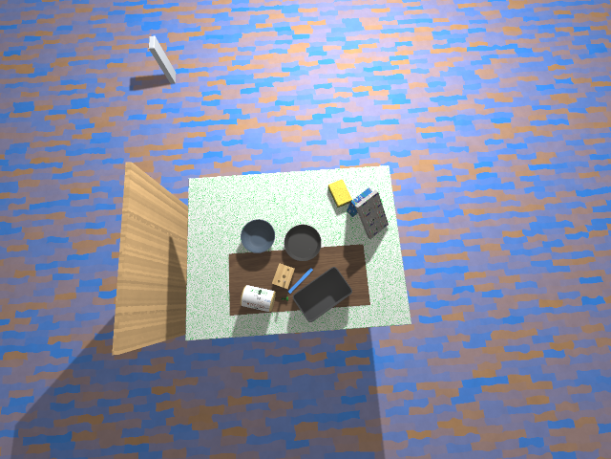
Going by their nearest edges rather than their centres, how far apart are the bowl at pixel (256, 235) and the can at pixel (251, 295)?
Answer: 11.9 centimeters
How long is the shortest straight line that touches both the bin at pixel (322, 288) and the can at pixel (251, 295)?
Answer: 6.5 centimeters
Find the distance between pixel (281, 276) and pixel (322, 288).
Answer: 15.8 centimeters
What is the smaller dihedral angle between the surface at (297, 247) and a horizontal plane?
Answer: 0 deg
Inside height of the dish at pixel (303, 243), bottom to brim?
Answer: 2.0 centimeters
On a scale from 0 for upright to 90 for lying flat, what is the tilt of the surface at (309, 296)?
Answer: 90 deg
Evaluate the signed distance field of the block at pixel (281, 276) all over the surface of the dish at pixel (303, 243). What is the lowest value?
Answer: 3.1 centimeters
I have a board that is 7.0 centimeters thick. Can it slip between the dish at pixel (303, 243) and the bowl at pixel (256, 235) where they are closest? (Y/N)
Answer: N
